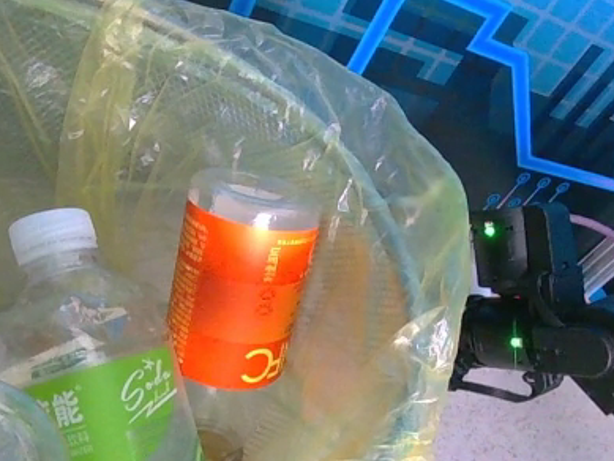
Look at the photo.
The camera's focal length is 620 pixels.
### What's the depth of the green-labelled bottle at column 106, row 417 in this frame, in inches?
Roughly 8.9 in.

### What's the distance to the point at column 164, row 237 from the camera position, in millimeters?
Looks like 343 mm.

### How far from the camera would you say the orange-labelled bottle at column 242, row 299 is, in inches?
10.1 in, roughly.

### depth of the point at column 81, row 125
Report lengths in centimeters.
Around 30.8 cm.

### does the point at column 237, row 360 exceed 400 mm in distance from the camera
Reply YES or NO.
NO.

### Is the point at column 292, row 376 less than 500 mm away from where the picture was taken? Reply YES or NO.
YES.

